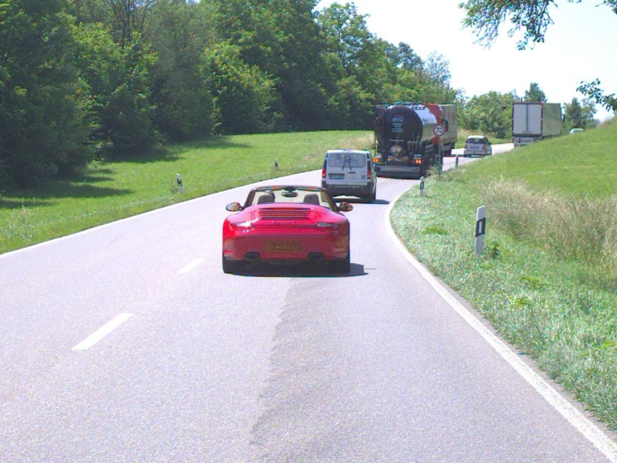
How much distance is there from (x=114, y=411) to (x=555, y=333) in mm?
5027

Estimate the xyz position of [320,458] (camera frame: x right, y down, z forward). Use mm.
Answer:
(62, 1169, 10162)

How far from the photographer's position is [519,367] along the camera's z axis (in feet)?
49.3

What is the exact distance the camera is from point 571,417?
39.4 ft

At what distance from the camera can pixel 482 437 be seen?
11.1 meters

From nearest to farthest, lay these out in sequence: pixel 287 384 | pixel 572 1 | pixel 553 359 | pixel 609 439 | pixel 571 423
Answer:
pixel 609 439 < pixel 571 423 < pixel 287 384 < pixel 553 359 < pixel 572 1

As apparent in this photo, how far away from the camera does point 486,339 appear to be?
57.1 feet

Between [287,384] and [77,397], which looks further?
[287,384]

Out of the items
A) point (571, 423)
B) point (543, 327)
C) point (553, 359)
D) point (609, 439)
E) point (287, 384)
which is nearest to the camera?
point (609, 439)

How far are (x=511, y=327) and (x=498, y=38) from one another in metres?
13.1

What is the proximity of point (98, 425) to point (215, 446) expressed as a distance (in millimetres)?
1212

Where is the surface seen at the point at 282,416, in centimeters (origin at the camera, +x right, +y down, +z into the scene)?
(-16, 113, 1204)

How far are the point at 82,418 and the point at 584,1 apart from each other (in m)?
20.8

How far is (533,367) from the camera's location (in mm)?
15043

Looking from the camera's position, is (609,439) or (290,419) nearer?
(609,439)

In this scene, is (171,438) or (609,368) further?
(609,368)

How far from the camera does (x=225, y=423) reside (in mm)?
11752

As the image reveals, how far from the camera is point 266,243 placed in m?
26.6

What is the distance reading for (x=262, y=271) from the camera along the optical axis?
28373mm

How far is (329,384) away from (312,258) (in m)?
12.7

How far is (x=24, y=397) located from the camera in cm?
1320

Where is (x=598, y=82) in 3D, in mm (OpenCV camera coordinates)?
(4357, -2217, 29250)

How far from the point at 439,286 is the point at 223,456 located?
14860 mm
